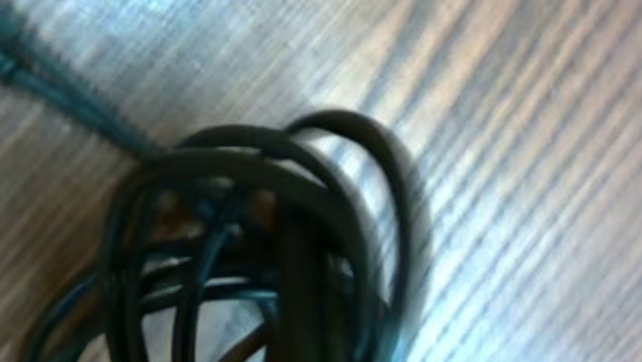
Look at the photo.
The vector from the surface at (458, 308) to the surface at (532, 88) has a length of 6.5 cm.
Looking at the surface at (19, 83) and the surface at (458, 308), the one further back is the surface at (458, 308).
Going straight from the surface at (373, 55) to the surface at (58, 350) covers 10.8 cm.
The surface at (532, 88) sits 15.0 cm from the camera.
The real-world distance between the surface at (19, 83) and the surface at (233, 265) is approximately 6.3 cm.
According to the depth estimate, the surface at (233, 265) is 12.0 cm from the camera.
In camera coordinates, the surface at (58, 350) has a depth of 11.9 cm.
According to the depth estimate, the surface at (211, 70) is 12.3 cm from the camera.
